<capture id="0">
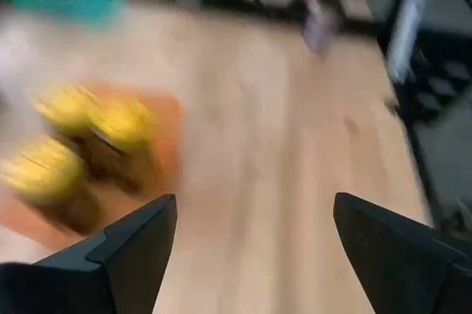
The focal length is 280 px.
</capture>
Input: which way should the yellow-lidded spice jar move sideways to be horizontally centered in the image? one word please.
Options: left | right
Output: right
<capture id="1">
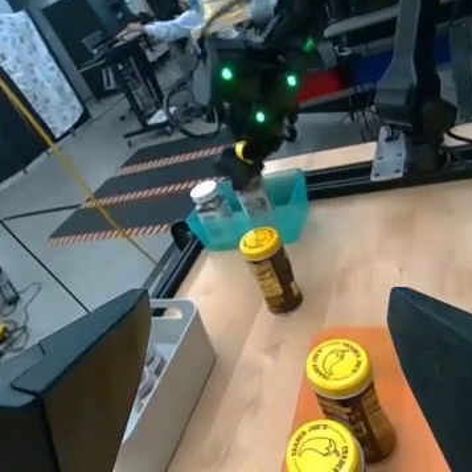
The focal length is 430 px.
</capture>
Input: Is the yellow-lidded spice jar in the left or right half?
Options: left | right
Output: right
